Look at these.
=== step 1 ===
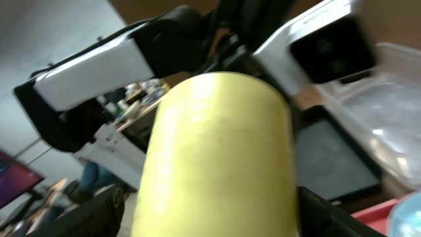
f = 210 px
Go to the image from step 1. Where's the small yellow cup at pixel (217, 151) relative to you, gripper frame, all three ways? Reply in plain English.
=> 0.4 cm to the right, 2.6 cm up and 0.4 cm back in the hand's frame.
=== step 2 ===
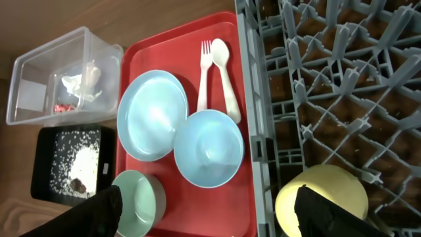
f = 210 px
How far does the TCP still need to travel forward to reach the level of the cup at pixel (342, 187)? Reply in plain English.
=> The cup at pixel (342, 187): 7.3 cm.
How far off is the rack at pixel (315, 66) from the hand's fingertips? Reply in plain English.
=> Approximately 29.3 cm.
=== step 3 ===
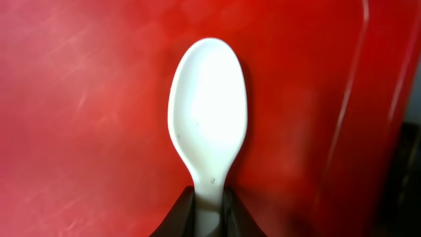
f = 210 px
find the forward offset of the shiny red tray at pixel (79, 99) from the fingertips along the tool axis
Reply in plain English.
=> Around 1.8 cm forward.
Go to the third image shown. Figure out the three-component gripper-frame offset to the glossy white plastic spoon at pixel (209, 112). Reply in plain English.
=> It needs 0.1 cm to the right, 3.5 cm up and 1.2 cm forward.
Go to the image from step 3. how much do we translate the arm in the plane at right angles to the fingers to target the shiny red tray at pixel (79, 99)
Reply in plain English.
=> 5.8 cm to the left and 3.9 cm up.
